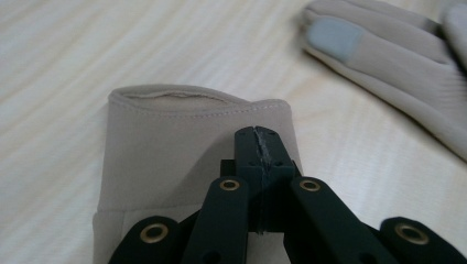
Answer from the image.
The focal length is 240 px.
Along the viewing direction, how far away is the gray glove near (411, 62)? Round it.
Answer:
13 centimeters
